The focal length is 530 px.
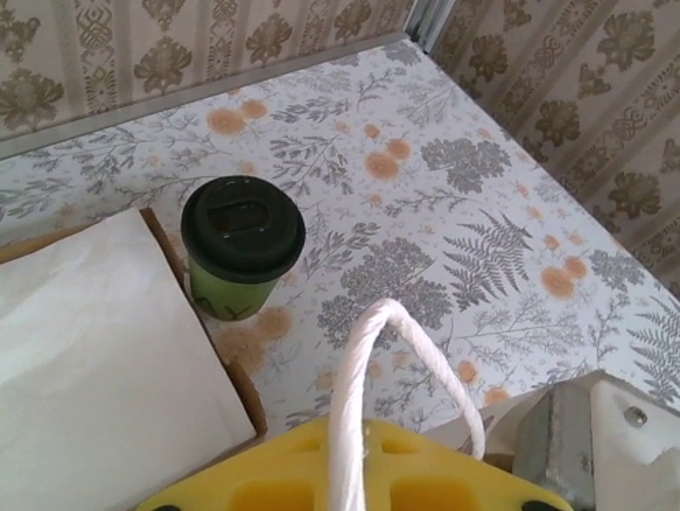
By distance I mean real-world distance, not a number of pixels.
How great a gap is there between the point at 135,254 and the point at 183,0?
0.28m

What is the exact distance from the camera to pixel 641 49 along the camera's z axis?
24.29 inches

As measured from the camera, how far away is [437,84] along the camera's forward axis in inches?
29.06

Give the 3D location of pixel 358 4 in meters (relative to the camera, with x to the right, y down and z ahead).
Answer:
(0.025, -0.336, 0.707)

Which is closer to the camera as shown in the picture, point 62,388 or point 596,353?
point 62,388

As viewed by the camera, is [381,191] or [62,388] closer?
[62,388]

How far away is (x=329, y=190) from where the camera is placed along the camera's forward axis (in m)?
0.57

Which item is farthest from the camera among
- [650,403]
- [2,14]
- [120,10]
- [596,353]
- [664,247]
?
[664,247]

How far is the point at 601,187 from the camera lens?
2.391 ft

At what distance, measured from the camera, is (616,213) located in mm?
727

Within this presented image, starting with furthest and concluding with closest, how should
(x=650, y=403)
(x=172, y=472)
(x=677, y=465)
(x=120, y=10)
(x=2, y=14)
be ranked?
(x=120, y=10)
(x=2, y=14)
(x=172, y=472)
(x=650, y=403)
(x=677, y=465)

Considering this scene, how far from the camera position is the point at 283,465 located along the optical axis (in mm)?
74

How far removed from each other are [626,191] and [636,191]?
14 mm

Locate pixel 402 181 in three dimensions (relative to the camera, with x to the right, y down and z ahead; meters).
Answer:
(0.072, -0.086, 0.614)

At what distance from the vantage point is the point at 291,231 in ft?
1.25

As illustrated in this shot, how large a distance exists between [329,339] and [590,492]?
14.06 inches

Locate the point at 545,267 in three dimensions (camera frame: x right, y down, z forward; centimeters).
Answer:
(23.4, 1.3, 60.6)

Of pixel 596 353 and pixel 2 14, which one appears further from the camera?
pixel 596 353

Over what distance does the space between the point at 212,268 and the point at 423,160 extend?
361 mm

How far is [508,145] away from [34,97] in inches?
21.92

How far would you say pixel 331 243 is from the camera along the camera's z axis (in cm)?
53.7

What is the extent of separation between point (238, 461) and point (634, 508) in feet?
0.30

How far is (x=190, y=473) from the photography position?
344mm
